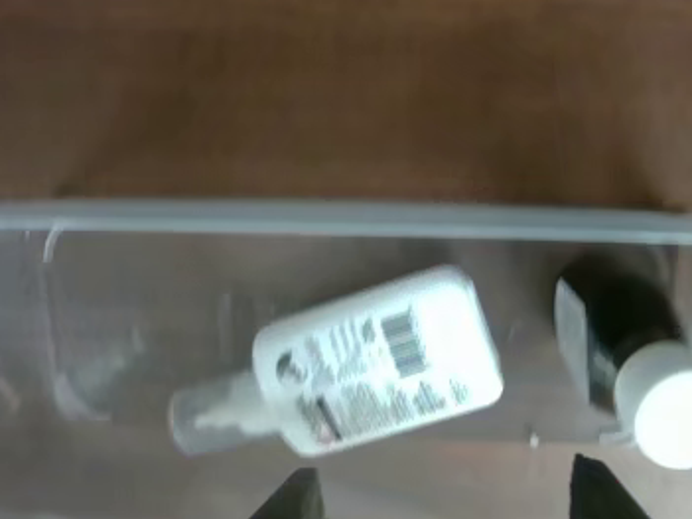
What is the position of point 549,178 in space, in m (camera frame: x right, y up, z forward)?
(0.088, 0.035, 0.267)

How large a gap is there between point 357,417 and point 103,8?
0.205 metres

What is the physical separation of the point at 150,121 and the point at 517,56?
0.161 m

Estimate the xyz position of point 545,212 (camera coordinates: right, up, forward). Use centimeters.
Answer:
(8.7, 2.1, 27.1)

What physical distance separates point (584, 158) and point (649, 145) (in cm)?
2.8

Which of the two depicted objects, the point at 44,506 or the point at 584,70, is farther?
the point at 44,506

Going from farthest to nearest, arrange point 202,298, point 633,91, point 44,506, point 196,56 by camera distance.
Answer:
point 44,506 → point 202,298 → point 196,56 → point 633,91

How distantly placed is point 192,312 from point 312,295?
0.058 metres

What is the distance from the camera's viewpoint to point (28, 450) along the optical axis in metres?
0.342

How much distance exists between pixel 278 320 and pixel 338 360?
0.051 metres

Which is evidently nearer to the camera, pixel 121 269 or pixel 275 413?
pixel 275 413

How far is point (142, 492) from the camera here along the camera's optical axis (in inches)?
13.20

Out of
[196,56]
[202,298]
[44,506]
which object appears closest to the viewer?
[196,56]

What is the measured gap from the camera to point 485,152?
0.270 meters

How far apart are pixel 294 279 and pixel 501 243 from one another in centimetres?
9.5

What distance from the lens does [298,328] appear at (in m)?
0.266

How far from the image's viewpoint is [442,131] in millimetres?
271

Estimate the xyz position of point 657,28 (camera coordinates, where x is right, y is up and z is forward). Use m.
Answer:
(0.127, 0.094, 0.247)

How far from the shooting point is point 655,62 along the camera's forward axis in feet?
0.820

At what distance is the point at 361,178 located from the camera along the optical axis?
28.2cm

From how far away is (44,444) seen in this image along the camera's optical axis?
33.9cm

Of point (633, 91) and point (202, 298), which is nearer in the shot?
point (633, 91)

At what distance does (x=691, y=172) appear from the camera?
0.841 feet
